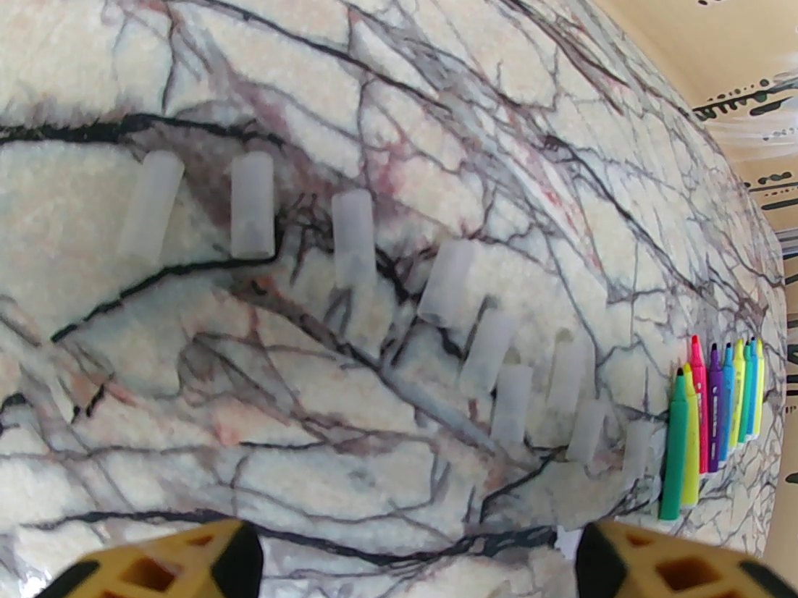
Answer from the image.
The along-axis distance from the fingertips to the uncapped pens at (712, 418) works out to 0.206 m.
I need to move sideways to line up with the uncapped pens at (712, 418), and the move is 0.274 m right.
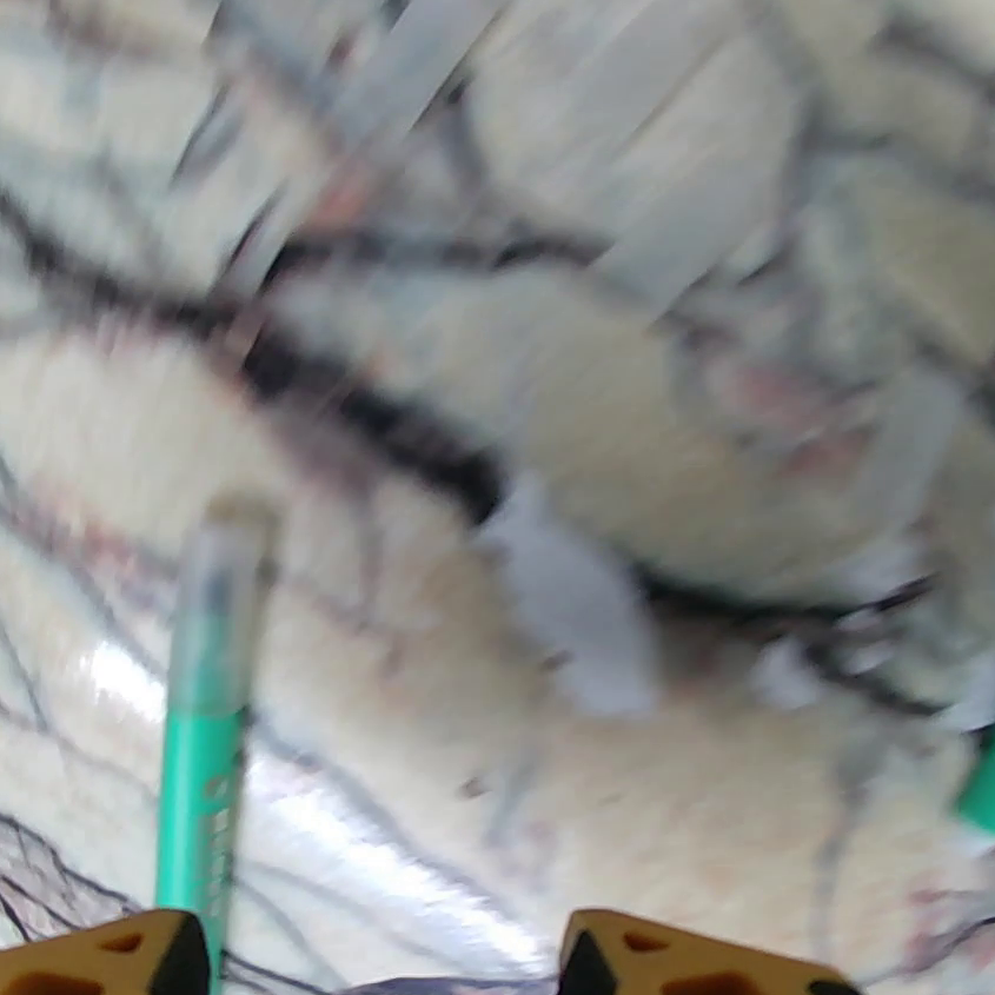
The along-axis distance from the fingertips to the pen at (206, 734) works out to 0.050 m.
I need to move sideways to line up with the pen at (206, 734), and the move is 0.037 m left.
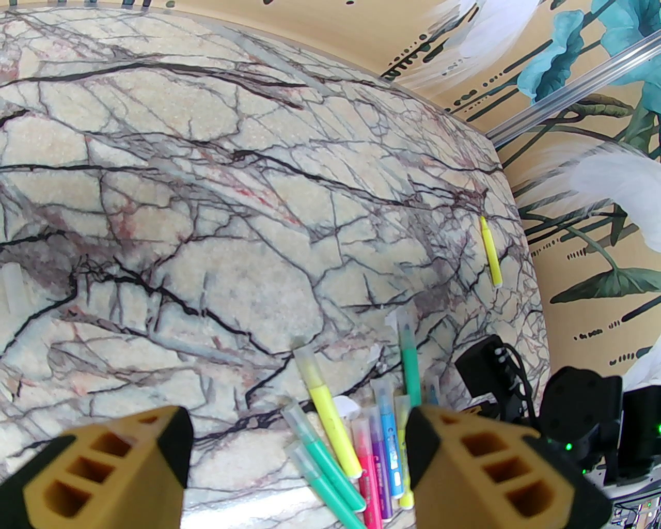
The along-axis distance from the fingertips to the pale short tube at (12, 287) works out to 0.087 m.
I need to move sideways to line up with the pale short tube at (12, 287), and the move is 0.188 m left.
